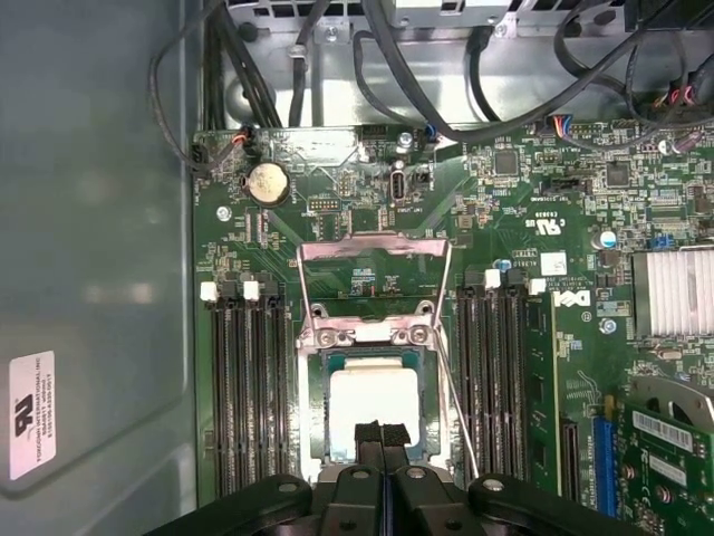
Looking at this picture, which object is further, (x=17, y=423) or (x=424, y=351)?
(x=424, y=351)

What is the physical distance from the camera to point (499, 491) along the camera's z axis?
0.104 meters

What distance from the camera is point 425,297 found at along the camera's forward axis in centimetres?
22.8

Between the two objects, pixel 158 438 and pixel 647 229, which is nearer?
pixel 158 438

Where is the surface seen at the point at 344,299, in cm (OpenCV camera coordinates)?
(-0.7, 1.4, 22.8)

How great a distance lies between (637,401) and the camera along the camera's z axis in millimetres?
197

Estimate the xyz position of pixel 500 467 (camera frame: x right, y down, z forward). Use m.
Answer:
(0.073, 0.098, 0.223)

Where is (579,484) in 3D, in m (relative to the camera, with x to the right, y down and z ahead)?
(0.112, 0.106, 0.219)

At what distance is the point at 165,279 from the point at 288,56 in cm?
14.2

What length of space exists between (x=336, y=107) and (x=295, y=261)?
3.57 inches

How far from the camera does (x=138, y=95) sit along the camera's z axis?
18.1cm

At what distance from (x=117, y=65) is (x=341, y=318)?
144 mm

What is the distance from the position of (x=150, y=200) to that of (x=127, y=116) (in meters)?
0.035

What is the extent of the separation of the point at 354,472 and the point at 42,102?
5.27 inches

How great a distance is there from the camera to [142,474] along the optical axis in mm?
175

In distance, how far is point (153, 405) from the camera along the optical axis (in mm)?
186

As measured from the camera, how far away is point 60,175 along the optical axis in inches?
5.11

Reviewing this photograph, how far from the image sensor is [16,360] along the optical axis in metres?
0.112

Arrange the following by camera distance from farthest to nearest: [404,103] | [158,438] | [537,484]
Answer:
1. [404,103]
2. [537,484]
3. [158,438]

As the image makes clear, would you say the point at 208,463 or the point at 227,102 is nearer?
the point at 208,463

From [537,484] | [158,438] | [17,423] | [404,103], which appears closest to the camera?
[17,423]

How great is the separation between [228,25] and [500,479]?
0.247 meters

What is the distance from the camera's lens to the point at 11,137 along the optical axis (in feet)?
0.364
